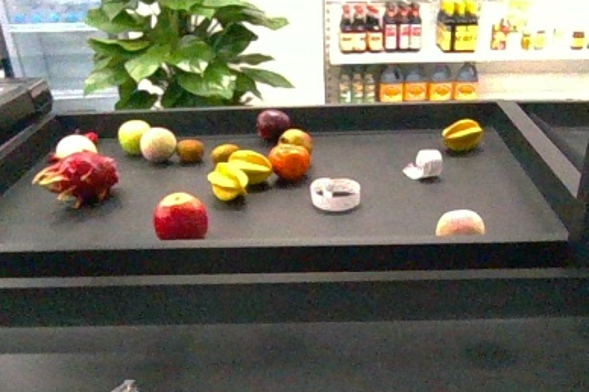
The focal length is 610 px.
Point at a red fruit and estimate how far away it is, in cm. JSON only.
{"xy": [82, 177], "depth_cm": 119.3}
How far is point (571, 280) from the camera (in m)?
0.859
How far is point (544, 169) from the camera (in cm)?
125.9
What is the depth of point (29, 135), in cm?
140.6
